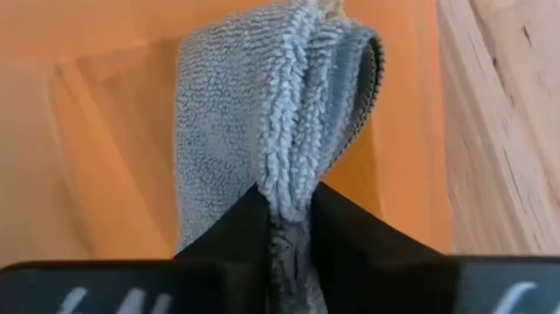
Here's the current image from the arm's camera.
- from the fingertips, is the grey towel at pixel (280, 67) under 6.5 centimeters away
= Yes.
